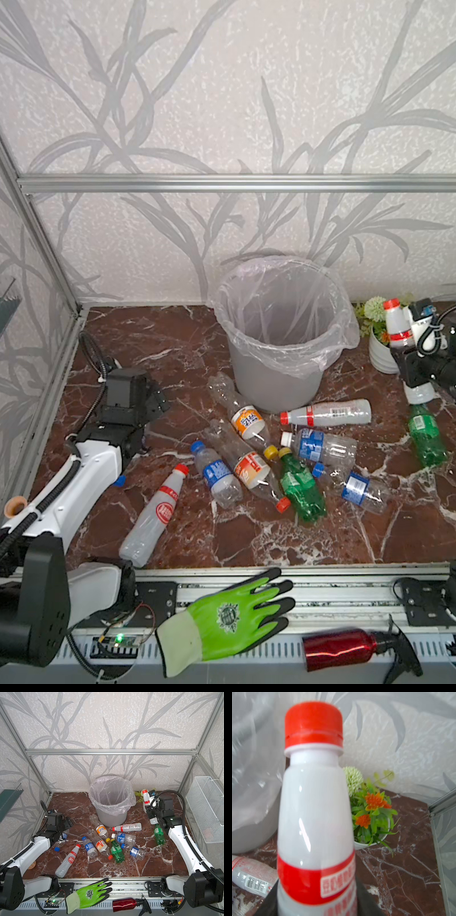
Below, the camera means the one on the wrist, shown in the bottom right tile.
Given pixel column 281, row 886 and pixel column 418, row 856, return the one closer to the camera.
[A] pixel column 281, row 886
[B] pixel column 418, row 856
A
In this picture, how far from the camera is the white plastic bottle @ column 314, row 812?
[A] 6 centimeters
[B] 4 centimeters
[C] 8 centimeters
A
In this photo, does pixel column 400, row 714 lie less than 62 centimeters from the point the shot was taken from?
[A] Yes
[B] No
A
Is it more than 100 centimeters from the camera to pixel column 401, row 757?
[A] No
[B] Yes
A
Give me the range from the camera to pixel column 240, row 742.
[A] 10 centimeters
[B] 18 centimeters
A
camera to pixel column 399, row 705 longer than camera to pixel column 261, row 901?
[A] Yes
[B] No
A
